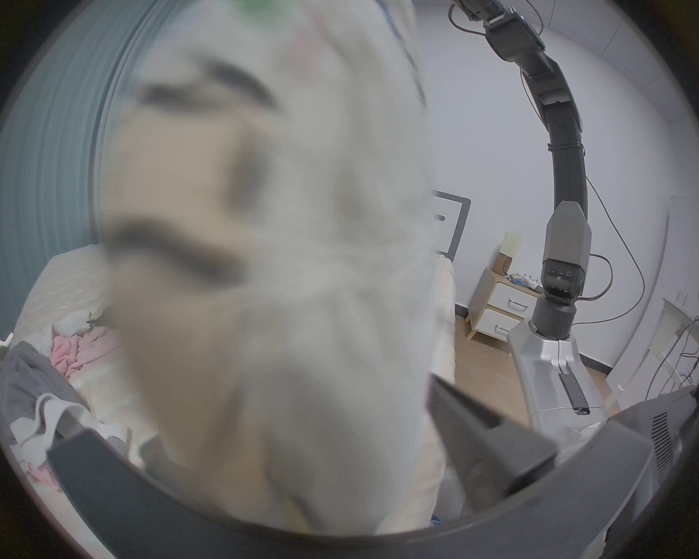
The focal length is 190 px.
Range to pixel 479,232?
~115.1 cm

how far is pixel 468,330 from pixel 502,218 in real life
~83.4 cm

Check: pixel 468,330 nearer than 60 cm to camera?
no

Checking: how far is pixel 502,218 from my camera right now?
~104.4 cm

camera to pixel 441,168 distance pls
~115.8 cm

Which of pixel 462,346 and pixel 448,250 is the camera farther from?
pixel 448,250

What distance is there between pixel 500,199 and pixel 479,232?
~27.7 cm

